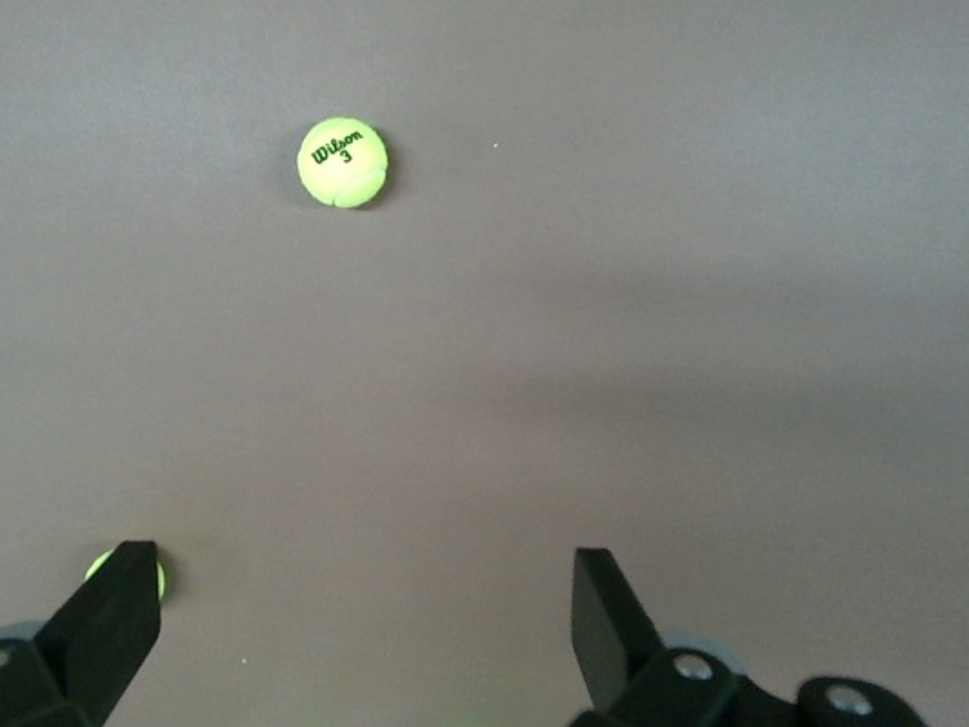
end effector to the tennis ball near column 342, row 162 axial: 37.3 centimetres
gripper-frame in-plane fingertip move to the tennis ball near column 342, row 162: 4.1 centimetres left, then 14.7 centimetres up
